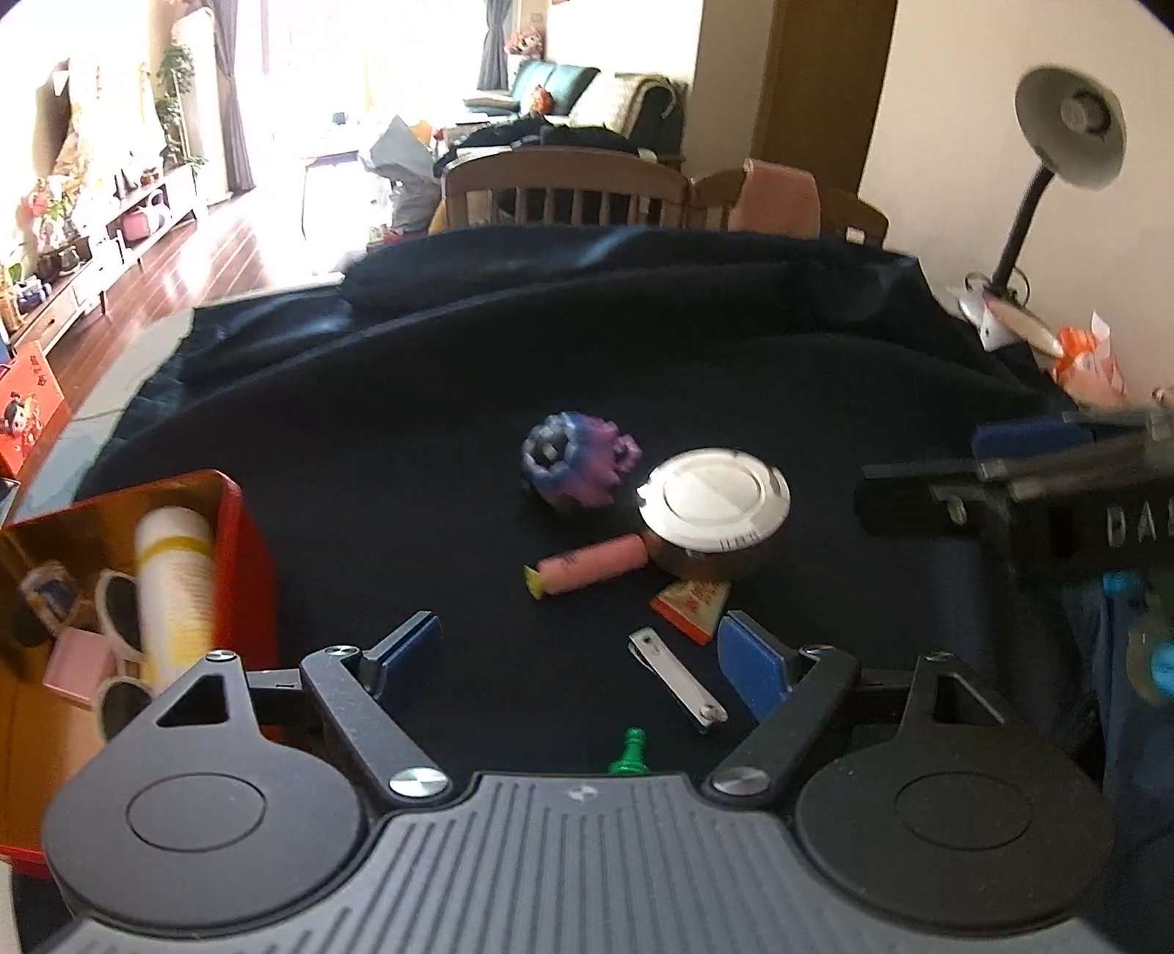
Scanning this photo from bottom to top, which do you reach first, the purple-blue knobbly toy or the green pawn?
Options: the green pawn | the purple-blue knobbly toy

the green pawn

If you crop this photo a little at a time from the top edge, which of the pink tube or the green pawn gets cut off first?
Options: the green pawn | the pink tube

the pink tube

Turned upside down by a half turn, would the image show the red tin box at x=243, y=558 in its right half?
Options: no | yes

yes

